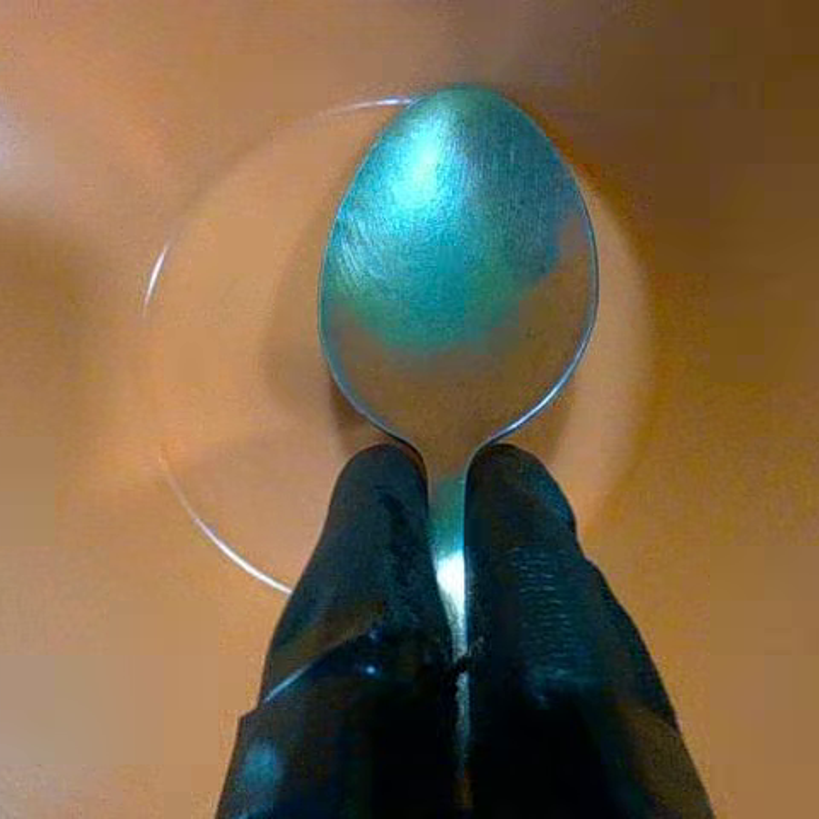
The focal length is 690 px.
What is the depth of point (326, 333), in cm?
11.3
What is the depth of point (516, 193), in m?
0.109
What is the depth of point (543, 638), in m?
0.062
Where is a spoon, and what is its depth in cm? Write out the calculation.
Position in the image: (459, 290)
Endpoints: (319, 315), (548, 404)
Size in the image = sqrt((548 - 319)^2 + (404 - 315)^2) = 246 px
Actual size ≈ 3.9 cm
Depth = focal length * actual size / size in the image = 690 * 3.9 / 246 = 10.9 cm
